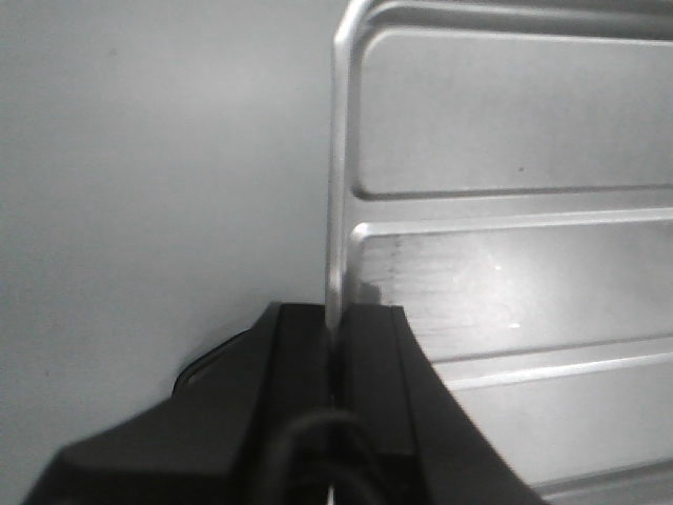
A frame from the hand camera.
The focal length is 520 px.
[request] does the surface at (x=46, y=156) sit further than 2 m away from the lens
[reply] no
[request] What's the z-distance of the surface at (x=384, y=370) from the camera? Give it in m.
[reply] approximately 0.088 m
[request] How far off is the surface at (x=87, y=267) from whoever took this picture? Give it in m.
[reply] approximately 0.958 m
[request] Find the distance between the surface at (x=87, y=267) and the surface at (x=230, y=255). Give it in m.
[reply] approximately 0.263 m
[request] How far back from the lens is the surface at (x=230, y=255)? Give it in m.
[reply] approximately 1.029 m
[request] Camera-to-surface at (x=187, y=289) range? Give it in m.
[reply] approximately 1.005 m
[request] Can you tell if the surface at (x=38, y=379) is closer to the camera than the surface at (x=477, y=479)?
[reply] no
